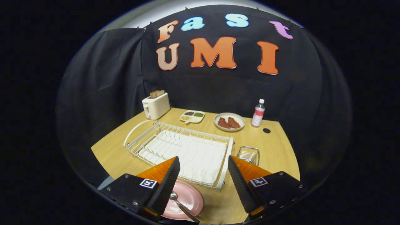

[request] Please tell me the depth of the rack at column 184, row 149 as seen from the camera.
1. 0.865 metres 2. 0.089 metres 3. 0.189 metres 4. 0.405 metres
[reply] 4.
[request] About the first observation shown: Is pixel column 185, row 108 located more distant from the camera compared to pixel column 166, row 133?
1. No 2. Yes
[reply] 2.
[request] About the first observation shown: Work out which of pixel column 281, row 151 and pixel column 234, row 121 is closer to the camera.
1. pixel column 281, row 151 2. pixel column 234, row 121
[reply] 1.
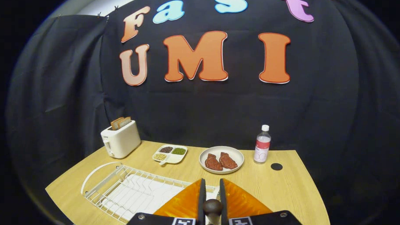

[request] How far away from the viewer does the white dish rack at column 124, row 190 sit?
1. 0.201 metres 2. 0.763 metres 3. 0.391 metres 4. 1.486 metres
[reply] 3.
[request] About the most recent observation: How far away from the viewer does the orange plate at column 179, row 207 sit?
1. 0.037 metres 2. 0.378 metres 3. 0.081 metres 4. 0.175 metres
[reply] 3.
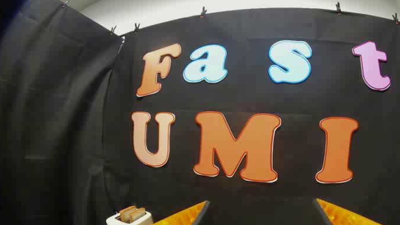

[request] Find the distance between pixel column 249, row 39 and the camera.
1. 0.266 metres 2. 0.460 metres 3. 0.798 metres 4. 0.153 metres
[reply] 3.
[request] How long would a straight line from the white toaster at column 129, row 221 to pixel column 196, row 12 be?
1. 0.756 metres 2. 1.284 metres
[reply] 2.
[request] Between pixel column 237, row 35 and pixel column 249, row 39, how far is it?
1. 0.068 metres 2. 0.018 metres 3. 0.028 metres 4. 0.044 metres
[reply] 1.
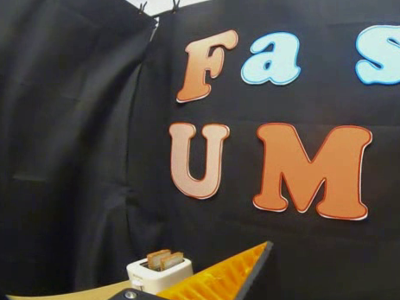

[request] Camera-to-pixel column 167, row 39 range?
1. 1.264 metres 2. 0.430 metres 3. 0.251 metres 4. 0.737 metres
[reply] 1.
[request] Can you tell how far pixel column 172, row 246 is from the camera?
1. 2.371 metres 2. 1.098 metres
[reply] 2.
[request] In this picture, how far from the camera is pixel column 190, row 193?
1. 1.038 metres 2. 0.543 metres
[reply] 1.
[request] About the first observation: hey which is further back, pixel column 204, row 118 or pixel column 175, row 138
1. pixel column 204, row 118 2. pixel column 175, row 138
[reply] 1.
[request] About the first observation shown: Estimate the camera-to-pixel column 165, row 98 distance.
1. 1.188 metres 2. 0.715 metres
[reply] 2.
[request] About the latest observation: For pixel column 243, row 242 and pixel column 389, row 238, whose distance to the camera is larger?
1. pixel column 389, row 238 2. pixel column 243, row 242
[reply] 2.
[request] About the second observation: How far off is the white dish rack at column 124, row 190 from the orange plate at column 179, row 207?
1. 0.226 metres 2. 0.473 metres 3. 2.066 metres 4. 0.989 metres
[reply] 2.
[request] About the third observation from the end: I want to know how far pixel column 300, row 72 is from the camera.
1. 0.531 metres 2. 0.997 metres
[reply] 1.
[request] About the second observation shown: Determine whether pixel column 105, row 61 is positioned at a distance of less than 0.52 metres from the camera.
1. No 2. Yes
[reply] 1.
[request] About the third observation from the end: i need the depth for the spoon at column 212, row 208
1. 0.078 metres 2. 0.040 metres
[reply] 1.
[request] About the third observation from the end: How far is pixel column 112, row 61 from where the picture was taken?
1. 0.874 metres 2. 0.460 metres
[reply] 1.
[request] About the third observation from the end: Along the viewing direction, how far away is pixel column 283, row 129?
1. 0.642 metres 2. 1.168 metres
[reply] 1.
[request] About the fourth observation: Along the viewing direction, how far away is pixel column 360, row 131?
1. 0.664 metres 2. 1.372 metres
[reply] 1.
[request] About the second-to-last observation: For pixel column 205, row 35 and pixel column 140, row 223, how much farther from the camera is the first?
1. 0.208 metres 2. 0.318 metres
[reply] 2.
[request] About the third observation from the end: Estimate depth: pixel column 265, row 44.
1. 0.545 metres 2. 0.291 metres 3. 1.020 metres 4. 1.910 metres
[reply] 1.
